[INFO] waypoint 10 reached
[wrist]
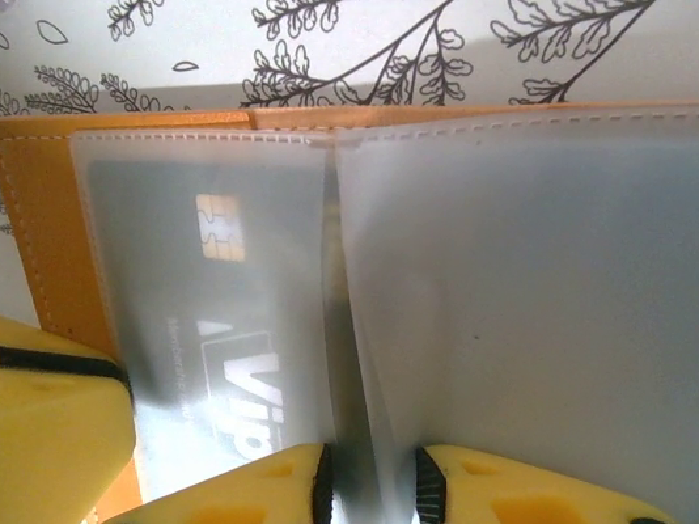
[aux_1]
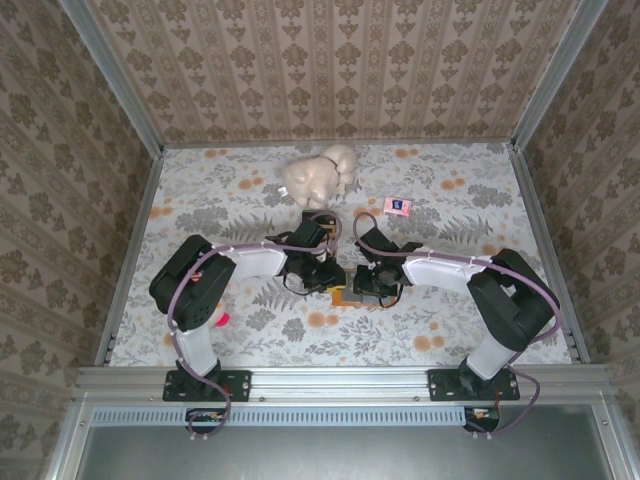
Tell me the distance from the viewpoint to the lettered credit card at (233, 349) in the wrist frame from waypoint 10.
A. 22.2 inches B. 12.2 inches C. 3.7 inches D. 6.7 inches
C. 3.7 inches
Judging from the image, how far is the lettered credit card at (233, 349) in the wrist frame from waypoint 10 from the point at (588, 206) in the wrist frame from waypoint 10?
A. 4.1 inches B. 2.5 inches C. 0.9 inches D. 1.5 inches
B. 2.5 inches
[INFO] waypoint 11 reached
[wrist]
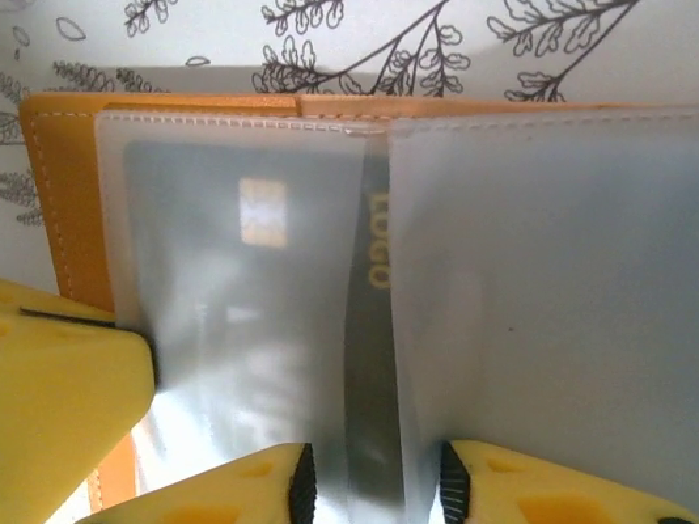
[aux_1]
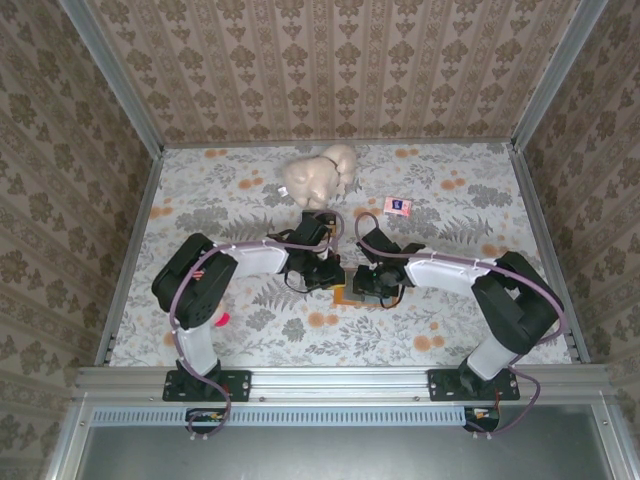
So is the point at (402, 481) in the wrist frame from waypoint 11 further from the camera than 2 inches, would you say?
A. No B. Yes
B. Yes
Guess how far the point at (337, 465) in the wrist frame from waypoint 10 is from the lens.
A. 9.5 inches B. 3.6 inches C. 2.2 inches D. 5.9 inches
B. 3.6 inches
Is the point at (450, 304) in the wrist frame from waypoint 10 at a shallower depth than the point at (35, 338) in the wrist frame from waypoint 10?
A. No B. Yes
B. Yes
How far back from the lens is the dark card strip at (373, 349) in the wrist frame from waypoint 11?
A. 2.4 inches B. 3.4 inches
B. 3.4 inches
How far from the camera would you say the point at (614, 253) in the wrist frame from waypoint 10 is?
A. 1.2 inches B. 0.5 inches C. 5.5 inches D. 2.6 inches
D. 2.6 inches
